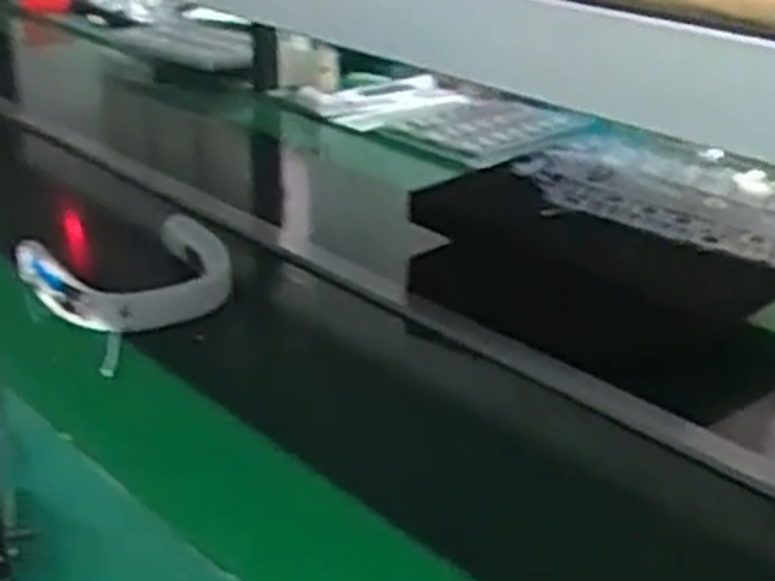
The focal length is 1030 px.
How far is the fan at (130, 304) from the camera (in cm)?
113.0
